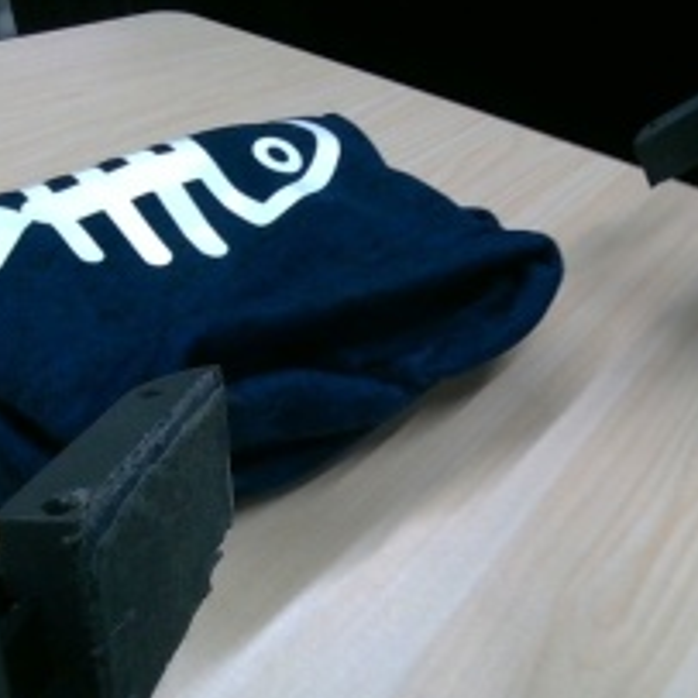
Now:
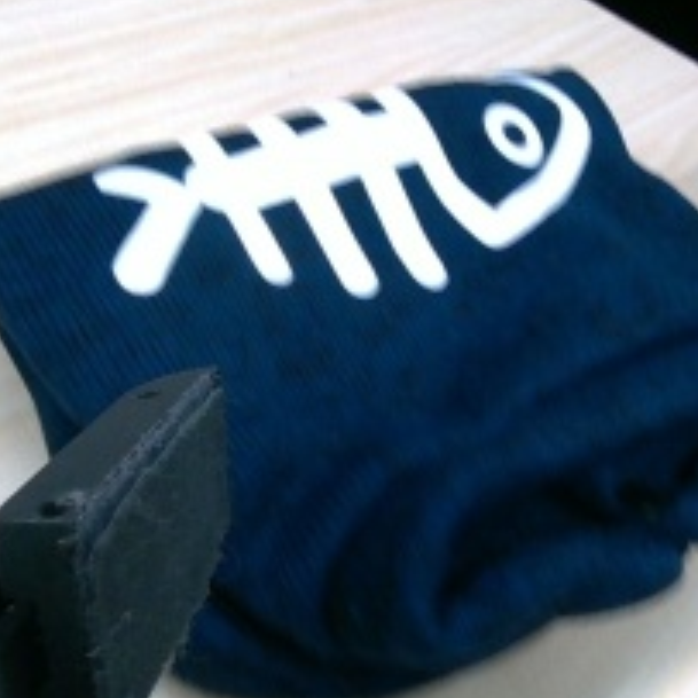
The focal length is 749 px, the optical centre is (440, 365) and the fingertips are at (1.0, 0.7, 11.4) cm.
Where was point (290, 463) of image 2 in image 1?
[102, 360]
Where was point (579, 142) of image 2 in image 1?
[332, 154]
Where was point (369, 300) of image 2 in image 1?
[165, 268]
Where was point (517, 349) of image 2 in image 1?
[277, 283]
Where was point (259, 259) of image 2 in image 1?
[78, 249]
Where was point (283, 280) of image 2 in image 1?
[97, 260]
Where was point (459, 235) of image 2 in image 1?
[234, 221]
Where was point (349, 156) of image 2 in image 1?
[146, 180]
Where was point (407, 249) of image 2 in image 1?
[194, 233]
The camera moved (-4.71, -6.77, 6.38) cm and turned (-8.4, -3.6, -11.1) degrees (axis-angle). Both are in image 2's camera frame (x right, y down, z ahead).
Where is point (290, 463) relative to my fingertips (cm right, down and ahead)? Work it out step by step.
Same point in image 1: (102, 360)
Lens distortion: small
Without the rotation = (102, 360) rotated by (8.4, 3.6, 11.1) degrees = (169, 191)
Parallax in y = 191 - 463 = -272 px
Pixels from centre = 191 - 365 = -174 px
Depth = (focal length * move down - pixels from centre * move ahead) / parallax = (749 * (-6.77) - (-174) * 6.38) / (-272) = (-5070.73 - (-1110.12)) / (-272) = -3960.61 / (-272) = 14.6 cm
Right of the camera = (x - centre x) * depth / focal length = (290 - 440) * 14.6 / 749 = -2.9 cm
Down from the camera = (y - centre y) * depth / focal length = (463 - 365) * 14.6 / 749 = 1.9 cm
From the fingertips = (right, down, depth) - fingertips = (-2.9, 1.9, 14.6) - (1.0, 0.7, 11.4) = (-3.9, 1.2, 3.2) cm
Is that point where the fingertips would close? no
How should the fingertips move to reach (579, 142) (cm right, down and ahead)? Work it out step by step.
Same point in image 1: (332, 154)
Lens distortion: small
Without the rotation = (332, 154) rotated by (8.4, 3.6, 11.1) degrees = (430, 18)
Parallax in x = 430 - 579 = -149 px
Pixels from centre = 430 - 440 = -10 px
Depth = (focal length * move right - pixels from centre * move ahead) / parallax = (749 * (-4.71) - (-10) * 6.38) / (-149) = (-3527.79 - (-63.8)) / (-149) = -3463.99 / (-149) = 23.2 cm
Right of the camera = (x - centre x) * depth / focal length = (579 - 440) * 23.2 / 749 = 4.3 cm
Down from the camera = (y - centre y) * depth / focal length = (142 - 365) * 23.2 / 749 = -6.9 cm
From the fingertips = (right, down, depth) - fingertips = (4.3, -6.9, 23.2) - (1.0, 0.7, 11.4) = (3.3, -7.6, 11.8) cm
Is that point where the fingertips would close? no
